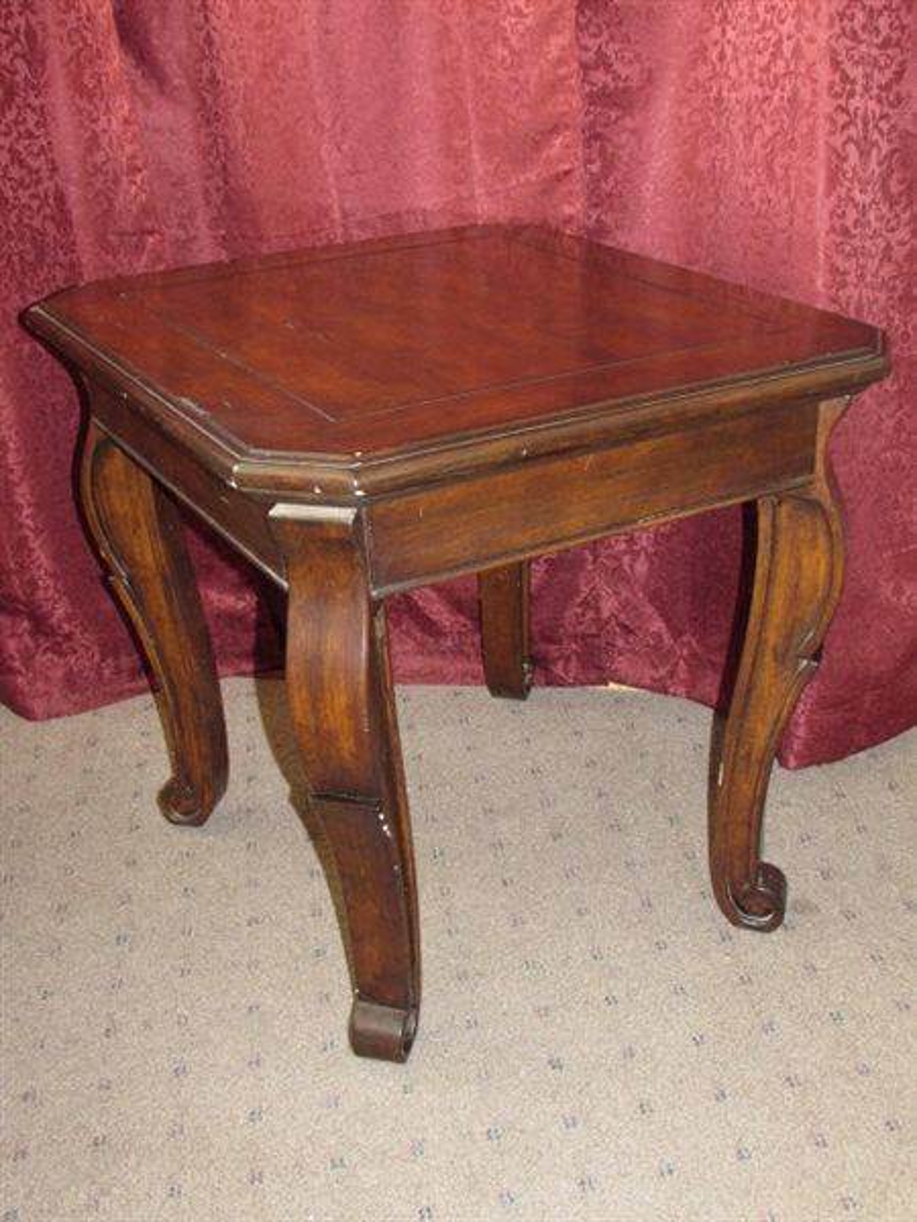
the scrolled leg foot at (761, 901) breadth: 0.2 feet
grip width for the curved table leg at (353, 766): 0.3 feet
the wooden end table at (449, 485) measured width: 2.3 feet
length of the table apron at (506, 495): 2.0 feet
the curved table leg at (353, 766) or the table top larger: the table top
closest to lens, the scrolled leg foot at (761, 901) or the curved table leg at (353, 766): the curved table leg
